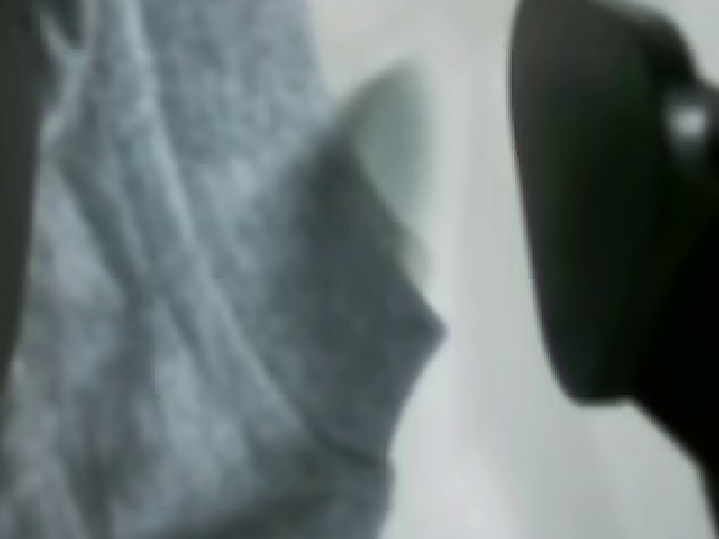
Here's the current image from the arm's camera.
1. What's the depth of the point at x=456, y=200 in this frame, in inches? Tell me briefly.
Roughly 5.8 inches from the viewpoint.
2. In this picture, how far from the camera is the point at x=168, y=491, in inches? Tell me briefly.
Around 5.9 inches.
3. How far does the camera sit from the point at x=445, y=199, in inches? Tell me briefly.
The point at x=445, y=199 sits about 5.8 inches away.
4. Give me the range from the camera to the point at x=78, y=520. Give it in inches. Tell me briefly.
5.8 inches or so.
